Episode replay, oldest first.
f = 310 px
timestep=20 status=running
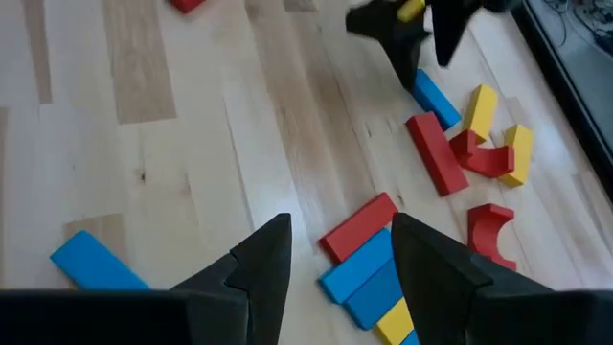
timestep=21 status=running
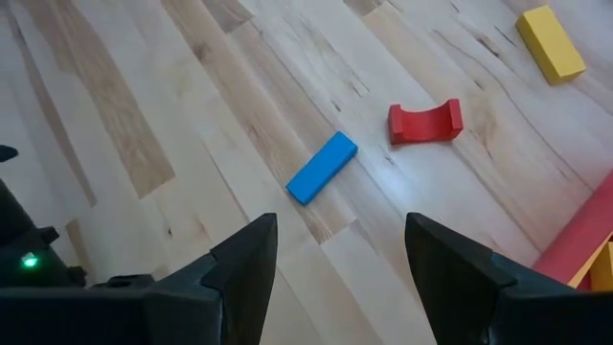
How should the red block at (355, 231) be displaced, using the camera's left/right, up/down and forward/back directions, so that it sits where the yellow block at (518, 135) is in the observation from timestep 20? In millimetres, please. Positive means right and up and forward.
(208, 95, 96)

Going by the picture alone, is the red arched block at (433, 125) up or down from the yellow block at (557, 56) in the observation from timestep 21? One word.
down

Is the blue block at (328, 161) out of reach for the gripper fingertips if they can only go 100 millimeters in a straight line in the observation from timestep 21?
Yes

